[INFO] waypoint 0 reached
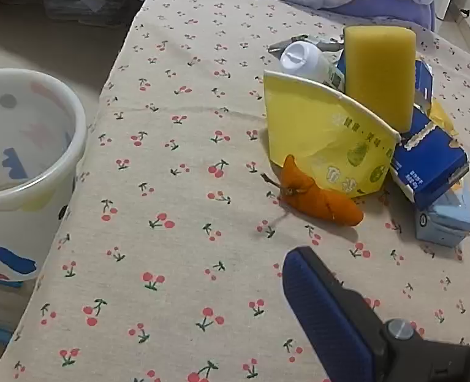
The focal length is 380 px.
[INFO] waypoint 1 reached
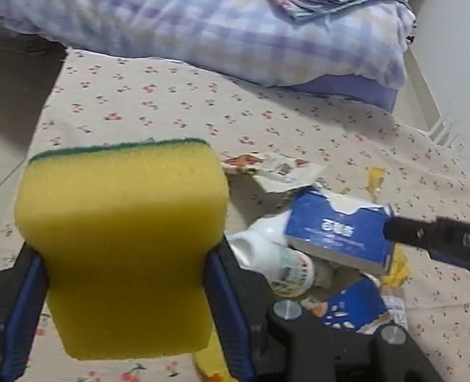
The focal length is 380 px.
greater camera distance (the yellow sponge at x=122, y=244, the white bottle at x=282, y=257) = The white bottle
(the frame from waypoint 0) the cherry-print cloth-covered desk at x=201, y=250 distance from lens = 0.246 m
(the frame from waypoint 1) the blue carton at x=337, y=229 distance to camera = 0.313 m
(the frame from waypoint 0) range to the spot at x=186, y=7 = 0.492 m
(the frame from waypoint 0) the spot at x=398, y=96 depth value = 0.286 m
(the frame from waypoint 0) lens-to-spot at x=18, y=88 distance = 0.353 m
